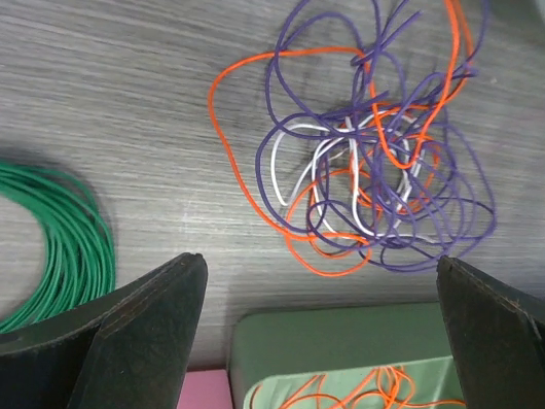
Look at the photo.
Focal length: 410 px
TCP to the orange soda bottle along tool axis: Not in frame
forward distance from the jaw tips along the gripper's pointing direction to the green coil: 3.2 cm
